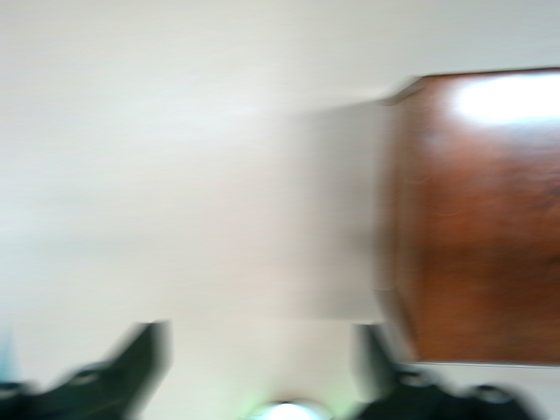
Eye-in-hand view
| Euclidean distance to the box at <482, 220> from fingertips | 12.7 in |
